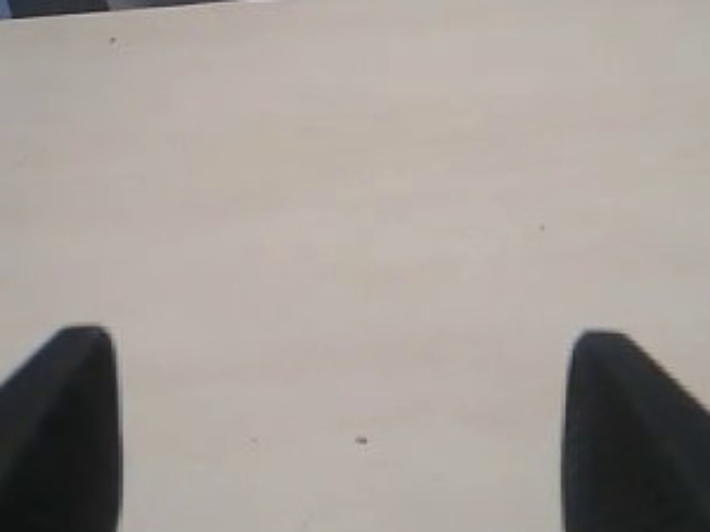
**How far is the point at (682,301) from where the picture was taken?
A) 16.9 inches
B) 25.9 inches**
A) 16.9 inches

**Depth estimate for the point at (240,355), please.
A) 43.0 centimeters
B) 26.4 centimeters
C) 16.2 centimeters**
A) 43.0 centimeters

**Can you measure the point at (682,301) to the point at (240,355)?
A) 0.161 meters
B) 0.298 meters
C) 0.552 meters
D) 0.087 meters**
A) 0.161 meters

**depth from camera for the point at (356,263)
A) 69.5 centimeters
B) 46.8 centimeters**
B) 46.8 centimeters

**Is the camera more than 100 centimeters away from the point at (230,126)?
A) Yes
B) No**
B) No

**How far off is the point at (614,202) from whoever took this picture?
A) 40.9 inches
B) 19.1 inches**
B) 19.1 inches

